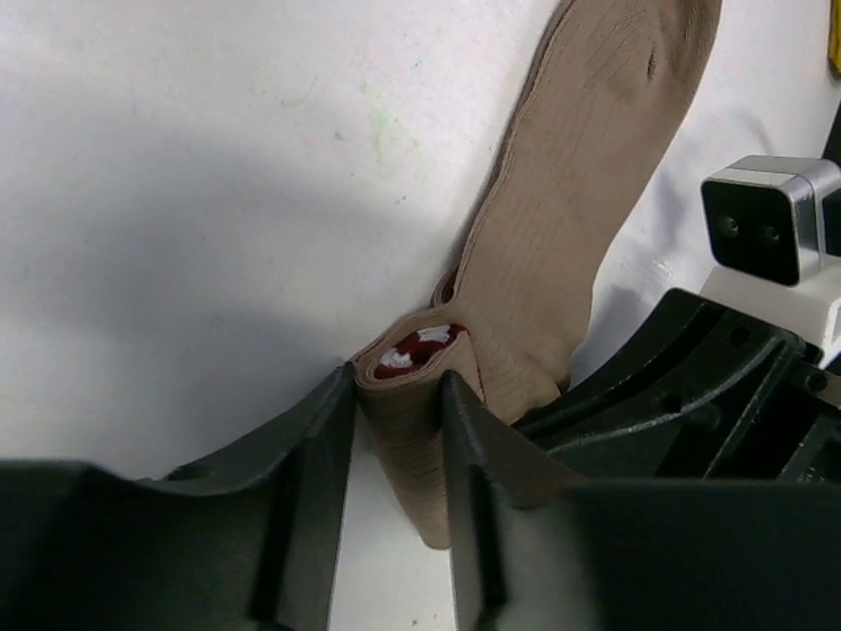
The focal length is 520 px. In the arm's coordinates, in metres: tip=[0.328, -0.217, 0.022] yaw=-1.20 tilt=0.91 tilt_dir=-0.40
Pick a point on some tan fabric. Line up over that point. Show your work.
Tan fabric: at (618, 69)
Where the gripper would land: (398, 379)
Offset right in the picture: about 0.101 m
Offset up in the picture: about 0.095 m
Picture right, in the arm's axes = (cos(yaw), sin(yaw)) = (cos(-1.20), sin(-1.20)) = (0.362, -0.932)
Picture up, in the arm's axes = (-sin(yaw), cos(yaw)) = (0.932, 0.362)
Move = offset right * picture right + offset up * picture up = 0.101 * (0.362, -0.932) + 0.095 * (0.932, 0.362) = (0.125, -0.060) m
New position = tip + move = (0.328, -0.217) + (0.125, -0.060) = (0.453, -0.277) m
Distance to move = sqrt(0.125^2 + (-0.060)^2) = 0.139 m
Lined up to begin with (within 0.02 m)? 0.139 >= 0.02, so no
